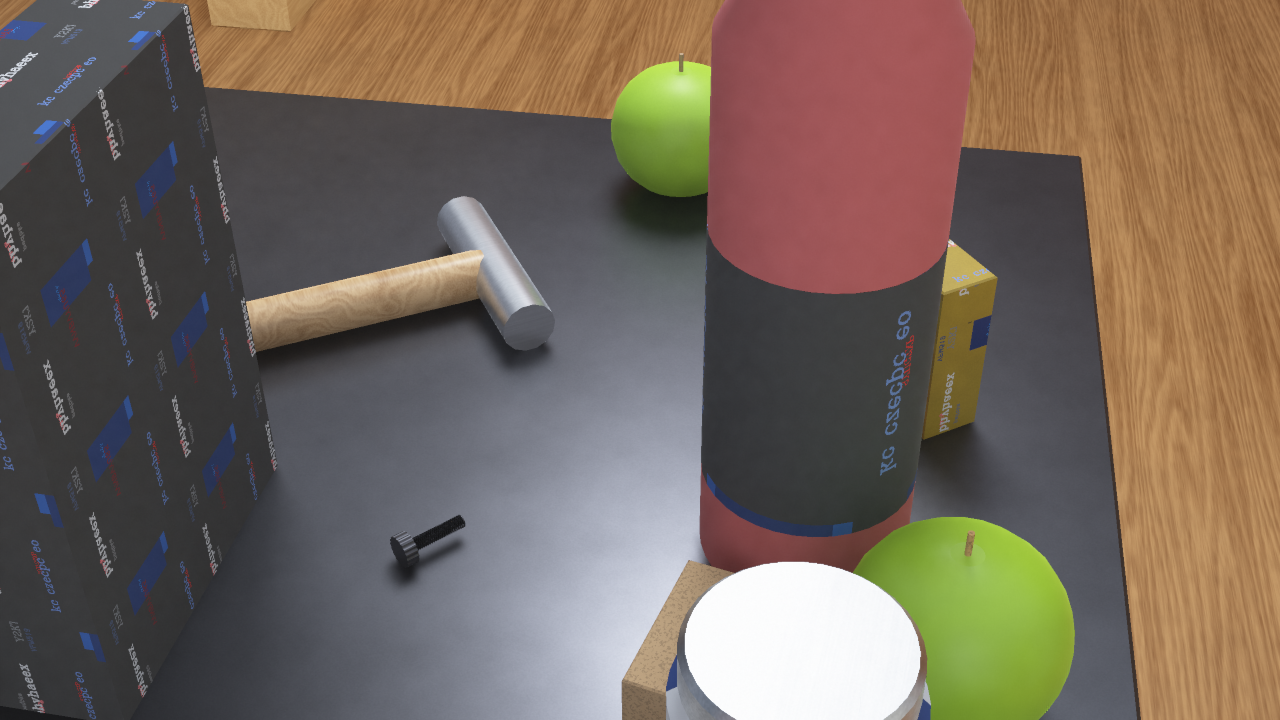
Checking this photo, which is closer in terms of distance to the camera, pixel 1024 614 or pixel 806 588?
pixel 806 588

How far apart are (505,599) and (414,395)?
0.144 metres

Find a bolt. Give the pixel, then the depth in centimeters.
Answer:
(411,546), 63.8 centimeters

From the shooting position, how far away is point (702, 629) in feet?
1.356

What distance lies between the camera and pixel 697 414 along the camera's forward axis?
2.380 ft

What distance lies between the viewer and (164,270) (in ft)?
1.863

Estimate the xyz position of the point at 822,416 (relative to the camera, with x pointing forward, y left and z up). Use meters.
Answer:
(0.565, -0.067, -0.021)

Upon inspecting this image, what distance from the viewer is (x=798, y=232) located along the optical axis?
52.0cm

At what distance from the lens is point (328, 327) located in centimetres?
76.4

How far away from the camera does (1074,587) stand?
2.083ft

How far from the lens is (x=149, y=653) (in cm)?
59.1

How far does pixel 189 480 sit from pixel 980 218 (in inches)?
18.22

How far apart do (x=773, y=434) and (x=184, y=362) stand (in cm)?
22.6

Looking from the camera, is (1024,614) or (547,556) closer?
(1024,614)

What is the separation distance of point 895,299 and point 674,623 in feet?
0.496

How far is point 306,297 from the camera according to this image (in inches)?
29.89

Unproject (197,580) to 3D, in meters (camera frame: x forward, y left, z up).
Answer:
(0.626, 0.179, -0.089)

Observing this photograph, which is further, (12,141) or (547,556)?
(547,556)
